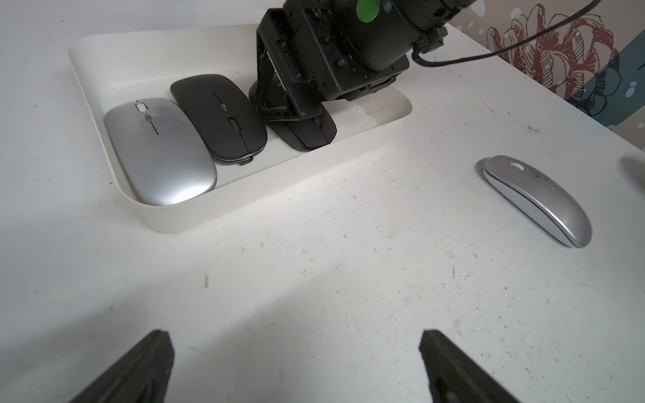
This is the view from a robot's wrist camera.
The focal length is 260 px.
[INFO] the spot at (390, 357) depth from viewpoint: 17 cm.
[INFO] the spot at (207, 344) depth estimate: 15 cm.
[INFO] spatial distance the spot at (297, 327) to the spot at (390, 357): 6 cm.
